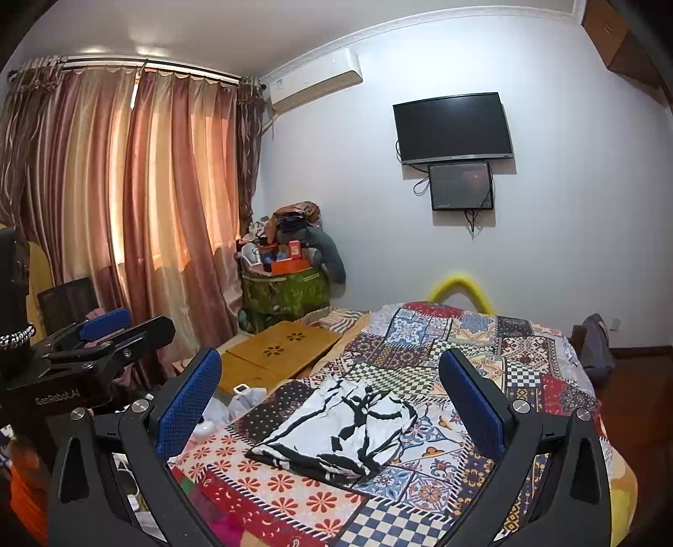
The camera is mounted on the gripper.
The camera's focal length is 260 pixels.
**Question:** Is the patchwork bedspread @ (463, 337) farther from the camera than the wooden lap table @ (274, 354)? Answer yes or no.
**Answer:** No

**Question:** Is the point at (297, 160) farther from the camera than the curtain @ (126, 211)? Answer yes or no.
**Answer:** Yes

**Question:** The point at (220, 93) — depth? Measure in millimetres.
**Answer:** 1773mm, roughly.

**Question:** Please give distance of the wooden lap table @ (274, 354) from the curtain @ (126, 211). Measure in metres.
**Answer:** Best guess: 1.400m.

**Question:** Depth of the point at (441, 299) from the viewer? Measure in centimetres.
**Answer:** It's 163.0cm away.

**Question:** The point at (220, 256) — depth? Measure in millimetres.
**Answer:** Roughly 1918mm.

